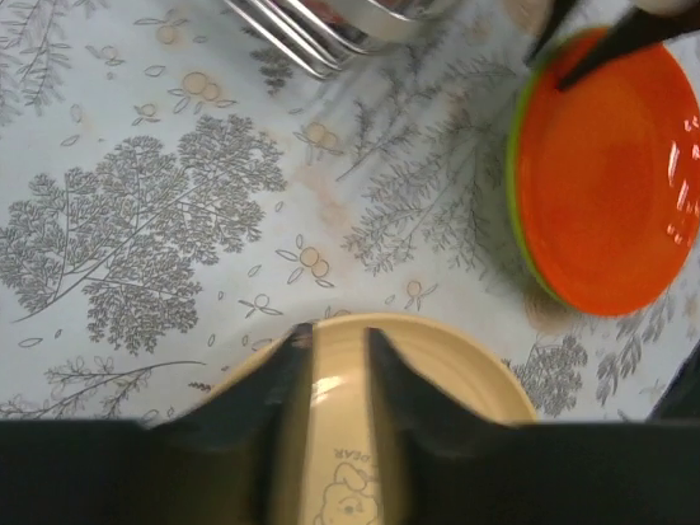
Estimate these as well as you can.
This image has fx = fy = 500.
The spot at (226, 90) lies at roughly 9 inches from the camera.
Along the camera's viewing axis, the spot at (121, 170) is 9 inches out.
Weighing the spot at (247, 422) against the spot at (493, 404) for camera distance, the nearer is the spot at (247, 422).
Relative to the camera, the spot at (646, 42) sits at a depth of 7 inches.
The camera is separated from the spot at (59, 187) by 8 inches.
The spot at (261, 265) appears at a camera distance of 9 inches.
